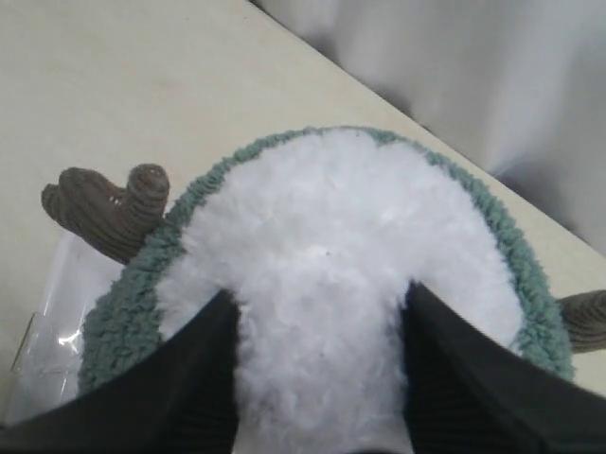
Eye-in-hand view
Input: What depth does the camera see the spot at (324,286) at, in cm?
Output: approx. 11.5 centimetres
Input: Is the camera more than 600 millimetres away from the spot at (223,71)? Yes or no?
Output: no
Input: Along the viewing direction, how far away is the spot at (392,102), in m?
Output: approx. 0.363 metres
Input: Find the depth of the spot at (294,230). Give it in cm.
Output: approx. 12.2 centimetres
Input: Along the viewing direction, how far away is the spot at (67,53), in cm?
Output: approx. 34.7 centimetres
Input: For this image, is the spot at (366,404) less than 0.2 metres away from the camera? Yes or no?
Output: yes
